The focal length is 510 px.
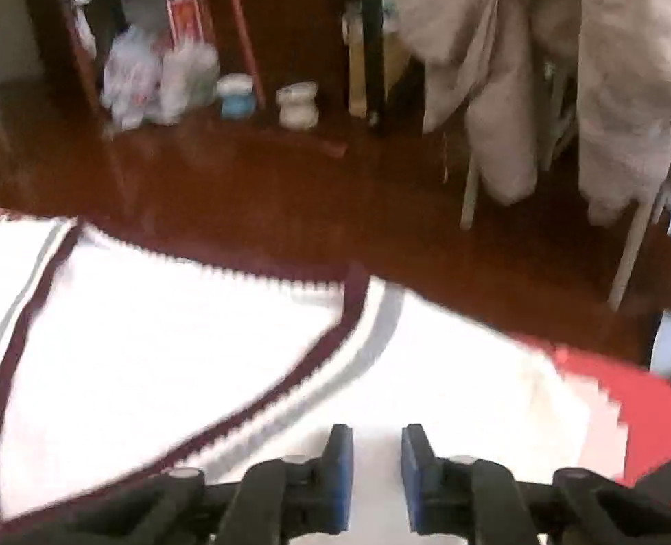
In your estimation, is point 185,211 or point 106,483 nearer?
point 106,483

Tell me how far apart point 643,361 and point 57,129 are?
2138mm

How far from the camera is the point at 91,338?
21.0 centimetres

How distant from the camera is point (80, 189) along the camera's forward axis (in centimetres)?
142.4

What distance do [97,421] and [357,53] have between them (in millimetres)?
1352

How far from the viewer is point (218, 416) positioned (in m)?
0.174

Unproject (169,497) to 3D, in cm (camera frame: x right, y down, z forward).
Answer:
(-2.8, 3.6, 7.5)

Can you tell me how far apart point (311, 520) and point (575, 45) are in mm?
734

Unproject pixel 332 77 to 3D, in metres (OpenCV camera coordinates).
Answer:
(-0.016, -0.582, 1.447)

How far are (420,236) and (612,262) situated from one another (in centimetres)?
41.2

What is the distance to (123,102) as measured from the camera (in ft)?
5.727

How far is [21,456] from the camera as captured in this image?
0.541ft

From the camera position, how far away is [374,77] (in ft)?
4.148

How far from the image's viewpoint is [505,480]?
0.265 feet

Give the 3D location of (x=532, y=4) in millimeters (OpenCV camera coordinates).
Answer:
(274, -396, 626)

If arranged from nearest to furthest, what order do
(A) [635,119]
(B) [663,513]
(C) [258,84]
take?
(B) [663,513] < (A) [635,119] < (C) [258,84]

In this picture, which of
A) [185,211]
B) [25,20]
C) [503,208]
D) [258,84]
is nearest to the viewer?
[503,208]

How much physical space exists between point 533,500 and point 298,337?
0.439 feet

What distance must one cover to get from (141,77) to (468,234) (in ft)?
4.582

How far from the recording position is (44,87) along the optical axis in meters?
2.386

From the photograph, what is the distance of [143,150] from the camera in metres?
1.537

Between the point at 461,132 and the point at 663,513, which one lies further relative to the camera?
the point at 461,132
